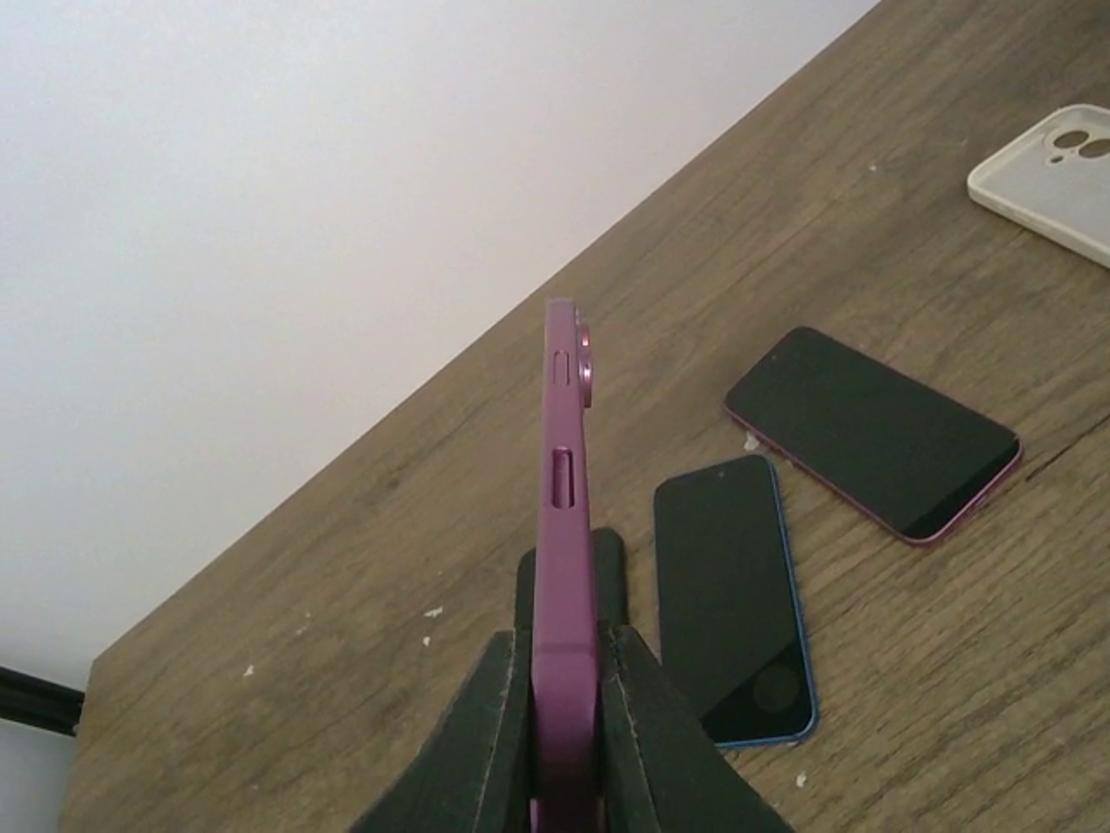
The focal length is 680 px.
Question: Would you mind estimating how wide the dark phone at (911, 455) is?
(A) 11.8 cm (B) 7.2 cm
Answer: (B)

Question: The magenta-rimmed phone at (564, 620) or the dark phone at (911, 455): which one is nearer the camera?
(A) the magenta-rimmed phone (B) the dark phone
Answer: (A)

